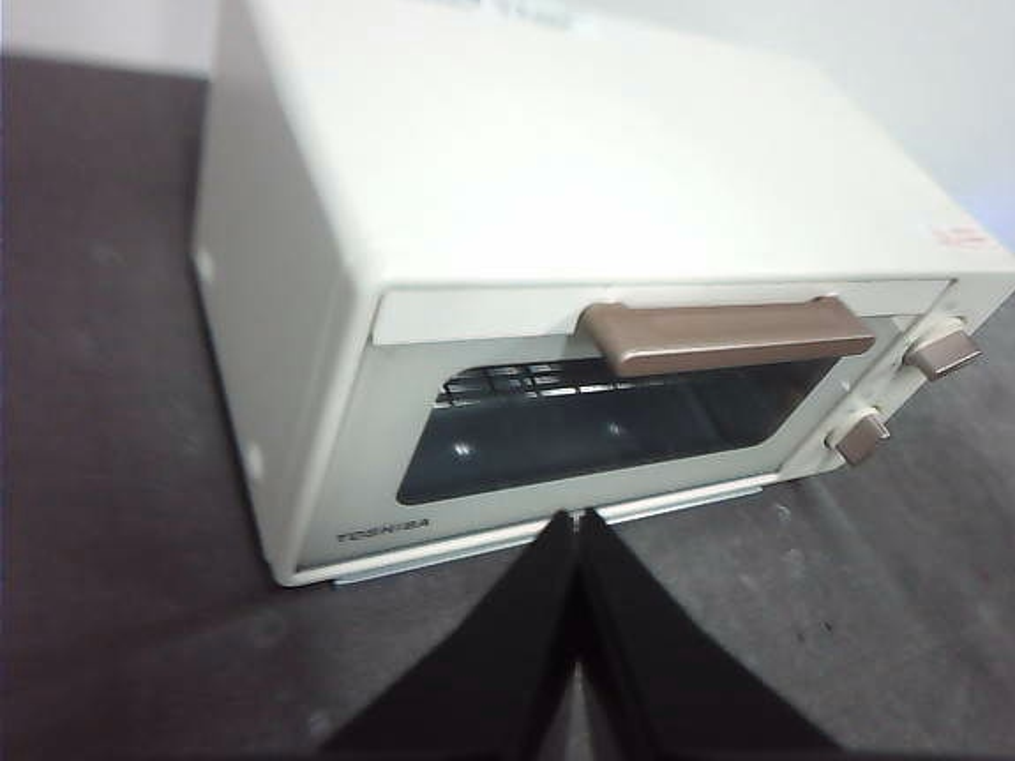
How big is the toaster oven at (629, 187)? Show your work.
Actual span ~ 39.4 cm
Edges: (200, 282), (881, 132)
Apparent span = sqrt((881 - 200)**2 + (282 - 132)**2) = 697 px
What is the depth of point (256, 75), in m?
0.313
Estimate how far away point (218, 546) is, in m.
0.369
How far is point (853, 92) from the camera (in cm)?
89.2
